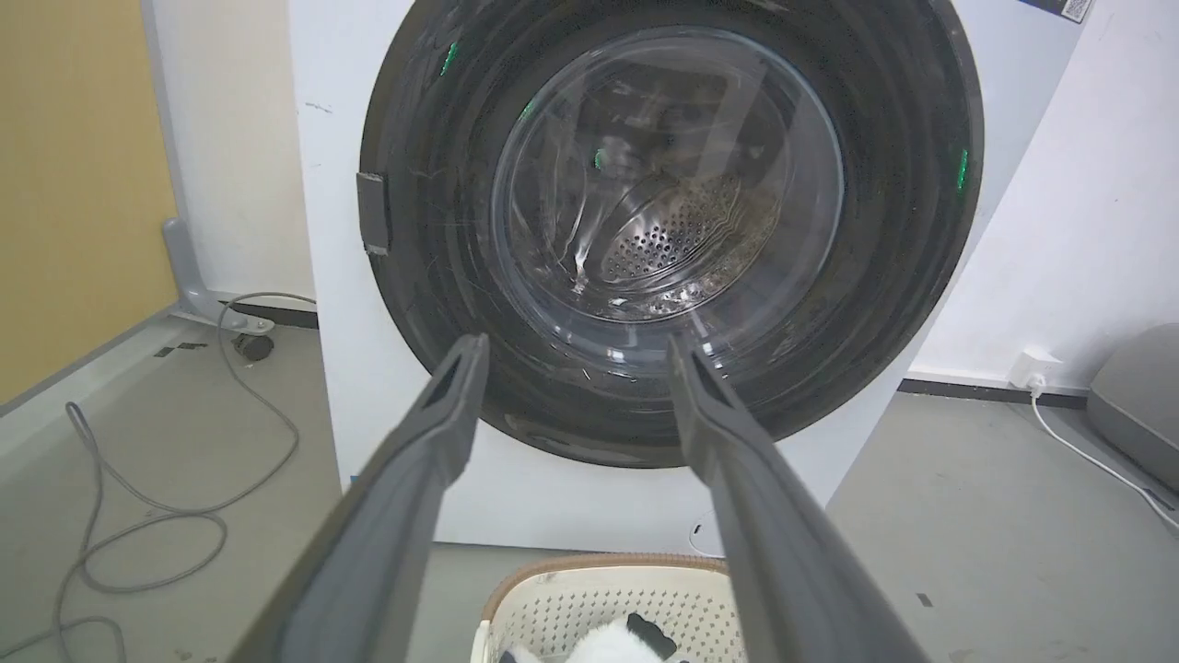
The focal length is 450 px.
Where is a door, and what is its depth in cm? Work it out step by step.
Position in the image: (904, 229)
Endpoints: (362, 234), (966, 234)
Size in pixels = 966 − 362 = 604 px
True size ≈ 48.5 cm
Distance from the camera = focal length × true size / size in pixels = 450 × 48.5 / 604 = 36.1 cm
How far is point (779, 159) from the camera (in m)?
0.408
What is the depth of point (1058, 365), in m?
1.145
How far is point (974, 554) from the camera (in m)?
0.731
